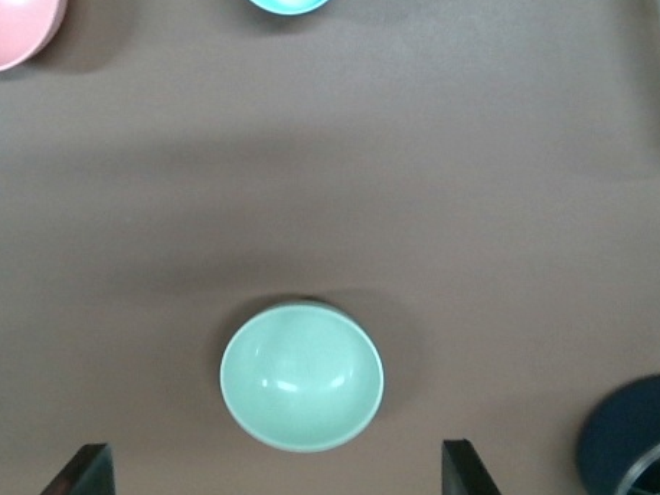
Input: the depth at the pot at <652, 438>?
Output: 17.7 inches.
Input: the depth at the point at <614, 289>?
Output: 18.9 inches.
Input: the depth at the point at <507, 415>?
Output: 20.5 inches.
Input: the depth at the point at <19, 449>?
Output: 21.3 inches.
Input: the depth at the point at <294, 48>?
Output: 16.8 inches.
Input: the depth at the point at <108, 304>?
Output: 19.4 inches.
